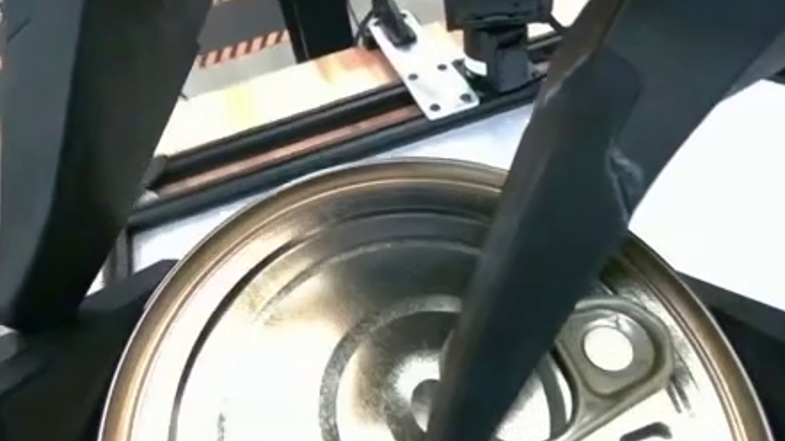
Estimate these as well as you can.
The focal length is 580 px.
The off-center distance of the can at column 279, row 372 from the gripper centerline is 0.8 in left.
